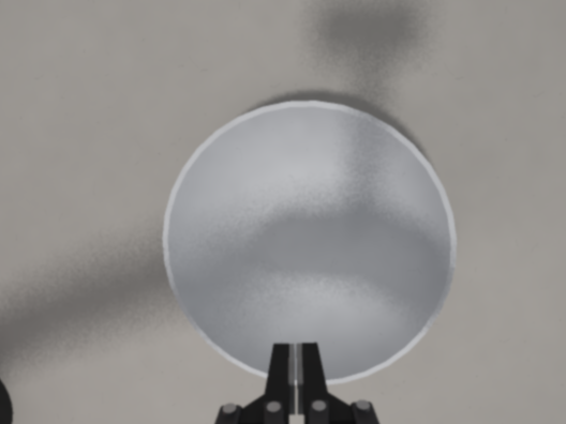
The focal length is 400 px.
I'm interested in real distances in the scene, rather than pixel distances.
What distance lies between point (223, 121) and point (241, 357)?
15.0 centimetres

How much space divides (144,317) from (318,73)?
21.5 cm

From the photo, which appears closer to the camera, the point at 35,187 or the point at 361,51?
the point at 361,51

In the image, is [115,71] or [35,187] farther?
[35,187]

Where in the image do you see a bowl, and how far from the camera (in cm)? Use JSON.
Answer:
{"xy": [310, 239], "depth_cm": 27.3}

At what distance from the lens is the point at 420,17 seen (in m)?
0.24

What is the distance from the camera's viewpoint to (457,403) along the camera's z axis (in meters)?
0.29

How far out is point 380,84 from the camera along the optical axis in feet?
0.82

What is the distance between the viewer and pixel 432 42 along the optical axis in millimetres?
242

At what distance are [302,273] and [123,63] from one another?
0.19 m

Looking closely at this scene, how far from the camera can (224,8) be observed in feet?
0.84

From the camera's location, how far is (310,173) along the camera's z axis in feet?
0.87

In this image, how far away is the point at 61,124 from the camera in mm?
286

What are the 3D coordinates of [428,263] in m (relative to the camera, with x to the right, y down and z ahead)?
(0.085, 0.030, 0.233)

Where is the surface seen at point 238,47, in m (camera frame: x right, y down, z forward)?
(-0.029, -0.107, 0.259)

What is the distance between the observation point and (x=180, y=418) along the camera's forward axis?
0.32m

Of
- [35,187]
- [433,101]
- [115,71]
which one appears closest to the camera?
[433,101]

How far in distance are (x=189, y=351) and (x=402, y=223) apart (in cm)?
18.3
